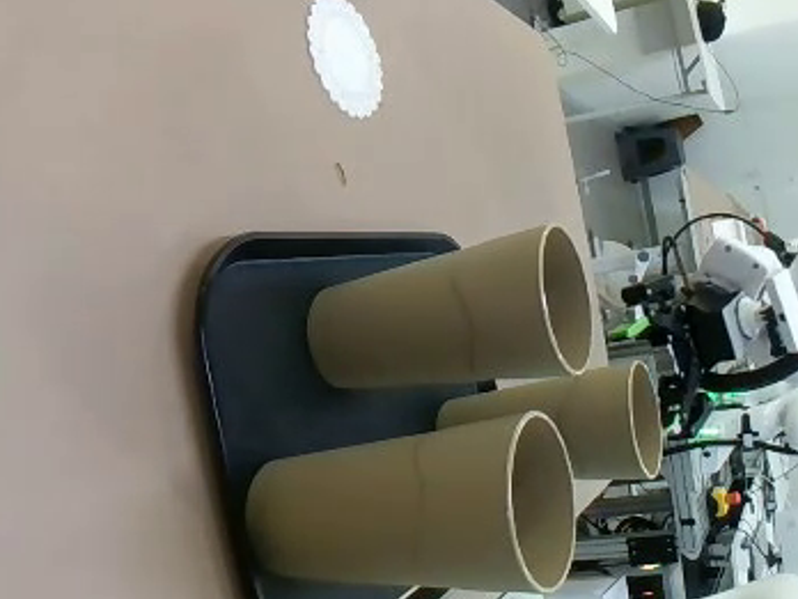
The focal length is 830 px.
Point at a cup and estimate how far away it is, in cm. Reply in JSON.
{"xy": [462, 506], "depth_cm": 36.2}
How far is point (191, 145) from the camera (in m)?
0.414
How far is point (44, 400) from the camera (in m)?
0.315
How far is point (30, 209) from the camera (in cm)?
31.3
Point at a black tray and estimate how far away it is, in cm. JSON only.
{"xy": [274, 409], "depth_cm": 45.8}
